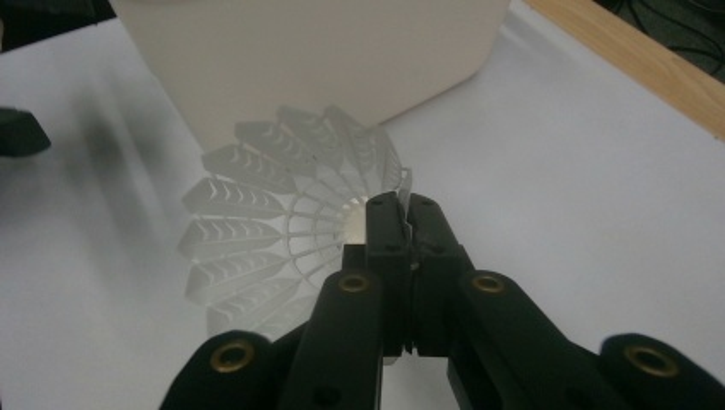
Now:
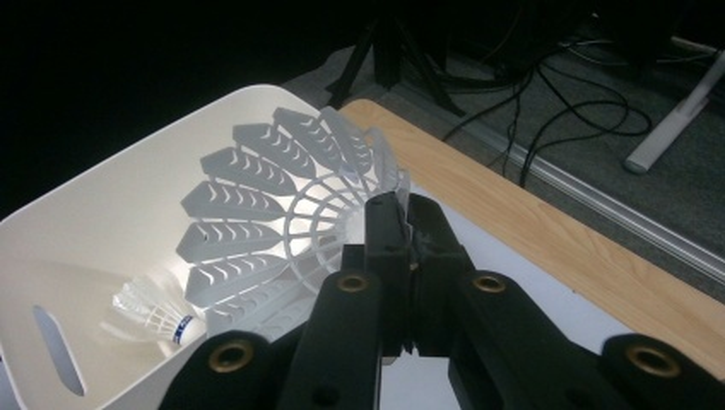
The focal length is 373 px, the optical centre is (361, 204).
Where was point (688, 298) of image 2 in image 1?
out of view
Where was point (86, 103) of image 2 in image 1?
out of view
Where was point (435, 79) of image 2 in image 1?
out of view
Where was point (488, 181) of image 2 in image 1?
[612, 27]
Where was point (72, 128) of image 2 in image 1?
out of view
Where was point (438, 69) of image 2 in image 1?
out of view
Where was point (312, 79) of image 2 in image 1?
out of view
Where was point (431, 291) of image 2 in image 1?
on the gripper
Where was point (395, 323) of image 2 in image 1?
on the gripper
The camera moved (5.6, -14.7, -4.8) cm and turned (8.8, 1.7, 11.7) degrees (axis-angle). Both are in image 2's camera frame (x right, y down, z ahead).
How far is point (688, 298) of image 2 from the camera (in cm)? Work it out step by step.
In image 1: out of view, so can't triangulate
Depth ≈ 36.8 cm
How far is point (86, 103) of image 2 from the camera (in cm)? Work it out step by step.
In image 1: out of view, so can't triangulate
Depth ≈ 105.0 cm
